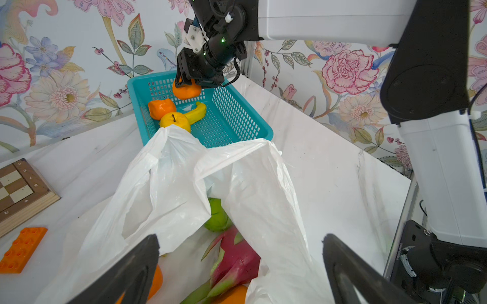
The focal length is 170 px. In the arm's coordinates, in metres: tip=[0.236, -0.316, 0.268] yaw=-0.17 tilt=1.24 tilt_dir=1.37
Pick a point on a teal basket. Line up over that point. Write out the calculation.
Teal basket: at (237, 118)
Where the gripper would land: (224, 293)
Offset right in the image ≈ 0.015 m
Offset up in the image ≈ 0.367 m
Image right, in the arm's axes = (cos(yaw), sin(yaw)) = (cos(-0.17), sin(-0.17)) = (0.986, -0.169)
Image up, in the arm's axes = (-sin(yaw), cos(yaw)) = (0.169, 0.986)
Move = offset right × image right + offset up × image up = 0.015 × (0.986, -0.169) + 0.367 × (0.169, 0.986) = (0.077, 0.359) m
New position = tip + move = (0.236, -0.316) + (0.077, 0.359) = (0.313, 0.043) m
Length of the move = √(0.077² + 0.359²) = 0.367 m
Lined up before moving (within 0.02 m)? 0.367 ≥ 0.02, so no
